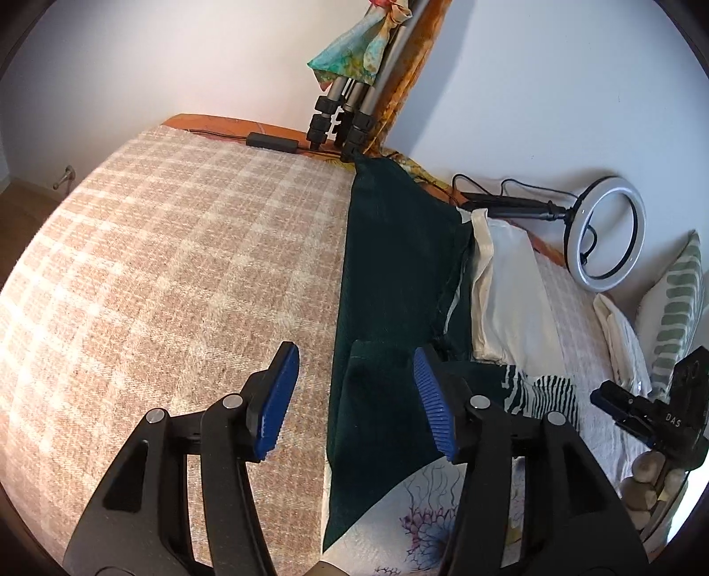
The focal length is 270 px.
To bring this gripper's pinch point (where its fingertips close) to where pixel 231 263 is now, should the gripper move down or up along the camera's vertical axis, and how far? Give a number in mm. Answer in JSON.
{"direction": "up", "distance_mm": 49}

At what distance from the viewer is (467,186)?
0.395 m

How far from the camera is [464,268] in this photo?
0.250m

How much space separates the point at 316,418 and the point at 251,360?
5.2 cm

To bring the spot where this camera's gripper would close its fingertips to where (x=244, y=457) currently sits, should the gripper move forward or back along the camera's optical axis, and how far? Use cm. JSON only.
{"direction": "back", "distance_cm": 6.9}

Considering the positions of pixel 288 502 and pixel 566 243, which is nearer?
pixel 288 502

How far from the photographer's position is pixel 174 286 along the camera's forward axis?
0.162 meters

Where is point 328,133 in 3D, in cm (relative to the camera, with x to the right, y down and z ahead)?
(-3.8, -20.7, 33.9)

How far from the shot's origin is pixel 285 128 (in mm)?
351

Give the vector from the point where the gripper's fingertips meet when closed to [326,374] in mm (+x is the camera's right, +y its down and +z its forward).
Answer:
(-18, 22, 34)

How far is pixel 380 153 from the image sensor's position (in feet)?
1.105

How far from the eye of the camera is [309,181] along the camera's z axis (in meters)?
0.278

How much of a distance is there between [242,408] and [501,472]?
0.244 feet

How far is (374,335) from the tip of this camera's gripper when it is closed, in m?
0.057

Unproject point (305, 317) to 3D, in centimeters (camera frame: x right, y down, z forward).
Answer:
(-3.4, 2.3, 18.4)

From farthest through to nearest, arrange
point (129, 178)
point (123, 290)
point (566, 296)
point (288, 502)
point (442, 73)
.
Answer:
1. point (566, 296)
2. point (442, 73)
3. point (129, 178)
4. point (123, 290)
5. point (288, 502)

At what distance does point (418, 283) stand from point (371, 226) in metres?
0.068

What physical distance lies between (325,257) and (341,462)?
15.3 cm

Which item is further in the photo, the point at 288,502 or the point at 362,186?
the point at 362,186

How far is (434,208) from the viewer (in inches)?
12.40

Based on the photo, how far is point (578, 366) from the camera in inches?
10.11

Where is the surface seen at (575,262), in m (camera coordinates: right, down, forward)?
(0.400, -0.039, 0.381)

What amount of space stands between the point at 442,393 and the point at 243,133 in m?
0.374

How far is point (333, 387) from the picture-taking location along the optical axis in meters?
0.157

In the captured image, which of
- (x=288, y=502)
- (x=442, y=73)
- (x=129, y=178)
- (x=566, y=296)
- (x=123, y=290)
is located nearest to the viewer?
(x=288, y=502)

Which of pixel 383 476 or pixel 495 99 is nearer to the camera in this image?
pixel 383 476

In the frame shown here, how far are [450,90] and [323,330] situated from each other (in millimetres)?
341
